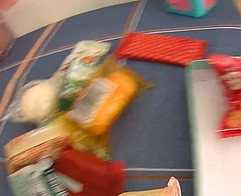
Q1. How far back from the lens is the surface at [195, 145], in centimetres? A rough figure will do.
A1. 16cm.

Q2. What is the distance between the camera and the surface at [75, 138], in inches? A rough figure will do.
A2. 8in.

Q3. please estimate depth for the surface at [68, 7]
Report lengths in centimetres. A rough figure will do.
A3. 49cm.

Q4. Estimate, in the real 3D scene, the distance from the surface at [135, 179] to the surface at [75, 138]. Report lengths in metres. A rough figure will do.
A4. 0.07m.

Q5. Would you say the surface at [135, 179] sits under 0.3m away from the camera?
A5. Yep.

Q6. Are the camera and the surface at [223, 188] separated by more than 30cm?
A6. Nope.

